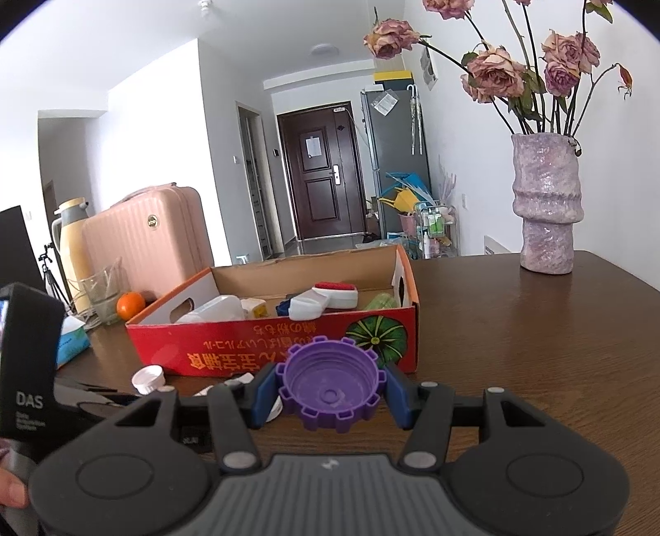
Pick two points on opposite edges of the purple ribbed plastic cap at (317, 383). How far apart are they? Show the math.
Real size ≈ 4.2 cm
Endpoints: (279, 380), (381, 388)
Apparent size = √((381 − 279)² + (388 − 380)²) = 102 px
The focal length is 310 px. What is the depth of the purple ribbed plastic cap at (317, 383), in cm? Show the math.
Depth = focal length × real size ÷ apparent size = 310 × 4.2 ÷ 102 = 12.8 cm
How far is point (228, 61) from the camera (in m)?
2.66
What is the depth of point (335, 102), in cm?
400.5
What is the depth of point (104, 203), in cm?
277.3
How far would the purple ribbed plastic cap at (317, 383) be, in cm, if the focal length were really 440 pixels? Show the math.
Depth = focal length × real size ÷ apparent size = 440 × 4.2 ÷ 102 = 18.1 cm
